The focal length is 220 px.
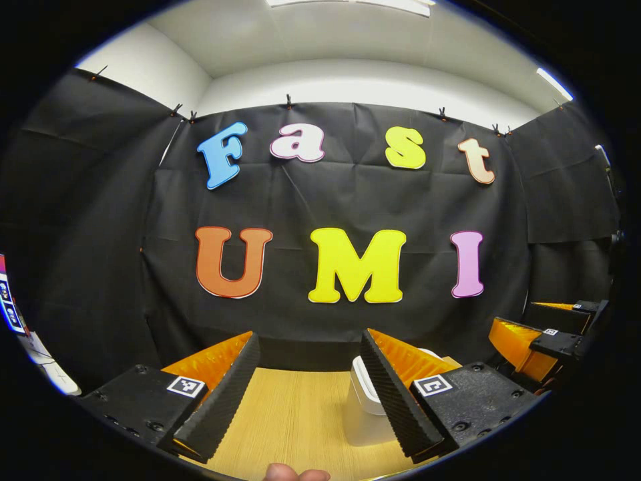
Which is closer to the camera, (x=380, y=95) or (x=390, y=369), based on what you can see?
(x=390, y=369)

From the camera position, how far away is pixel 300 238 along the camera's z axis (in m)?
0.758

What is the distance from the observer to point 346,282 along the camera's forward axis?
2.370 feet

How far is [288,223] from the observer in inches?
30.31

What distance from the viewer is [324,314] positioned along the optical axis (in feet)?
2.321

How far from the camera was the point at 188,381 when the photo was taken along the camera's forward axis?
0.059 meters

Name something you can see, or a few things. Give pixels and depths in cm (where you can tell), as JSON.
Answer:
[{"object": "black cloth wall", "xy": [323, 200], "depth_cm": 78.4}, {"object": "wooden desktop", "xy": [290, 421]}]

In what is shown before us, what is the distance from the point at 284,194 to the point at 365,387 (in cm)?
74.5

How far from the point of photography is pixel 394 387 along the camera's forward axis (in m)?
0.069

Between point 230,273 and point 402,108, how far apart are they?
3.990ft

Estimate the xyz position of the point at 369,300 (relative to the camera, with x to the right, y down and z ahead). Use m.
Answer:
(0.176, 0.244, 0.712)

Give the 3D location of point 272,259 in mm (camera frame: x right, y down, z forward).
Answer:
(-174, 78, 744)

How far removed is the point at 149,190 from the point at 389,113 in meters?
1.197

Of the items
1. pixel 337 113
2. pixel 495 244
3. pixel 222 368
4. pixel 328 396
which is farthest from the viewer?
pixel 337 113

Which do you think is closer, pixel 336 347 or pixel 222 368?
pixel 222 368

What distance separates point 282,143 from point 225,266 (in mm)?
636

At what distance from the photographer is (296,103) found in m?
0.874

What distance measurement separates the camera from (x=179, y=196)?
733 millimetres
